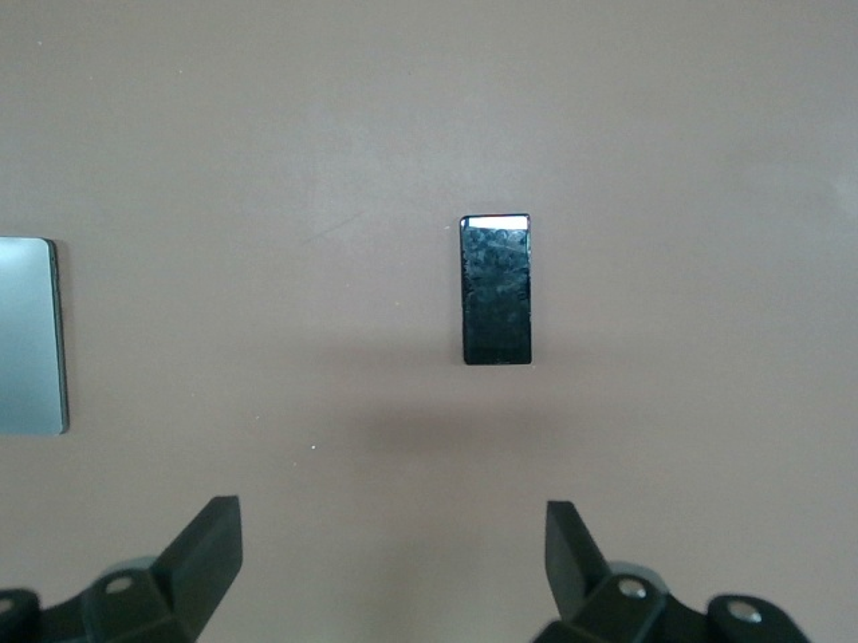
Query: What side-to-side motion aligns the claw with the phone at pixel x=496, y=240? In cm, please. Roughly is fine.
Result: right: 8 cm
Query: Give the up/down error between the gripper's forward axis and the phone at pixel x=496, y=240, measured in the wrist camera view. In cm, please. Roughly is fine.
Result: up: 10 cm
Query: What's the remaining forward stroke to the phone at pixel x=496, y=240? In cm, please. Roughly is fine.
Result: roughly 38 cm
